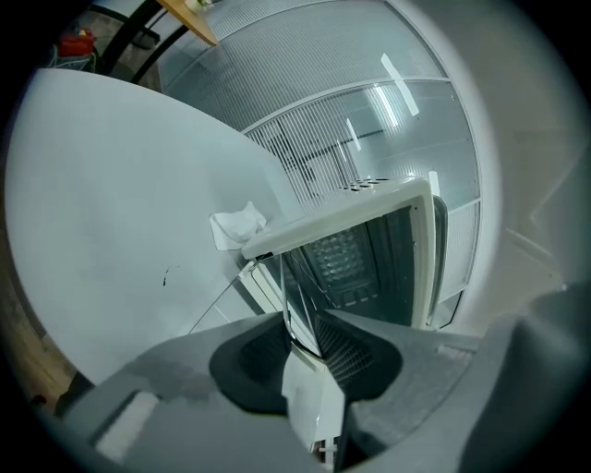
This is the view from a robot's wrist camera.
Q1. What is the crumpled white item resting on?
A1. the white tabletop

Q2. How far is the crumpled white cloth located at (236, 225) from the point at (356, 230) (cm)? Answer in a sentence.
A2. The distance of the crumpled white cloth located at (236, 225) from the point at (356, 230) is about 32.9 cm.

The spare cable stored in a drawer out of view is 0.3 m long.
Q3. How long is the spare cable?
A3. The spare cable is 0.3 m long.

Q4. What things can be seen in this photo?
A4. A white table, a white oven-like appliance with its door open, a crumpled white cloth or tissue, a ribbed glass partition and a gripper with dark fingers.

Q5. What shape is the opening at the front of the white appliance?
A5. roughly rectangular

